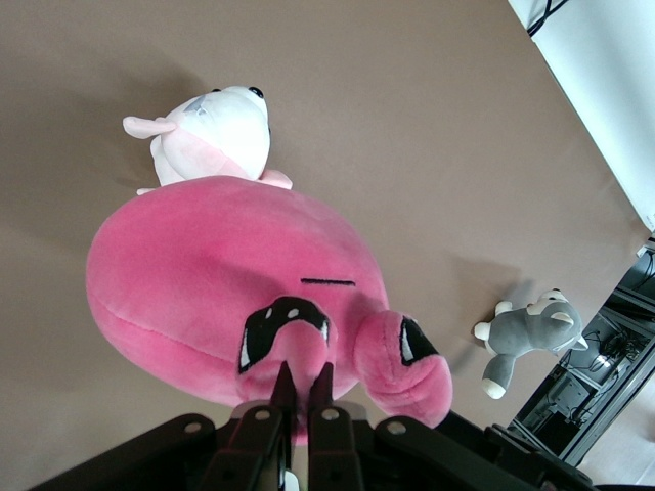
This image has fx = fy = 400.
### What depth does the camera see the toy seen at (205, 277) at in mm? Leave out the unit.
198

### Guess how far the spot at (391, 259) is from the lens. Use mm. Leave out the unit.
717

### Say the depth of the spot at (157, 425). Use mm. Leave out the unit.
638

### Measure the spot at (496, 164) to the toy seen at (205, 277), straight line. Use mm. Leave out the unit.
680

